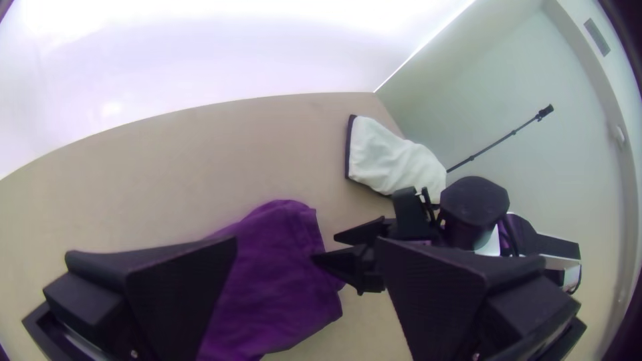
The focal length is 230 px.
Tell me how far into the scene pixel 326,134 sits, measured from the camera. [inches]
20.6 inches
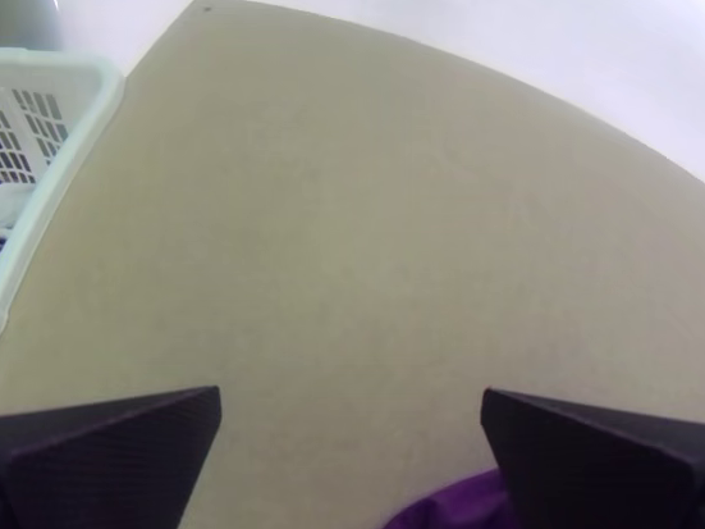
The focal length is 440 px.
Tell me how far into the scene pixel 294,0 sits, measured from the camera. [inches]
19.1 inches
